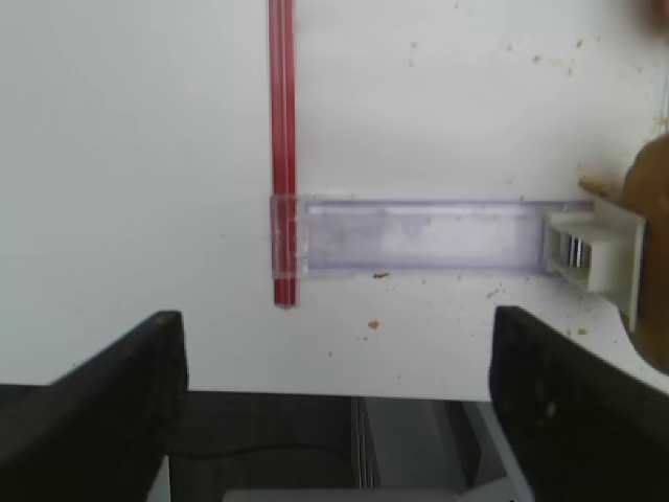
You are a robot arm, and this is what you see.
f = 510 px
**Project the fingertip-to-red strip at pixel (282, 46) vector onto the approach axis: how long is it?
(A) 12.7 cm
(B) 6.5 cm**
A

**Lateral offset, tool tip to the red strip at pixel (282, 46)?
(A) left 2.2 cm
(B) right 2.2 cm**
A

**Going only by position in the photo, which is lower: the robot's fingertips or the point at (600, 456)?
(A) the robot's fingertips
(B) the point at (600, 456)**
B

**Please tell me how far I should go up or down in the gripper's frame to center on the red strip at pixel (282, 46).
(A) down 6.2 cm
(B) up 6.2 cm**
B

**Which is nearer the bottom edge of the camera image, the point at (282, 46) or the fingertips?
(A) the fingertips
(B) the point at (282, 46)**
A

